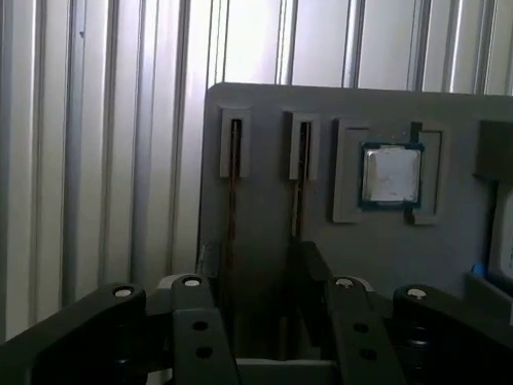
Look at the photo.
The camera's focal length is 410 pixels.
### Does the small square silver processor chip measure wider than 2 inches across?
no

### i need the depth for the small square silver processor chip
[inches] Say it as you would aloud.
nine inches

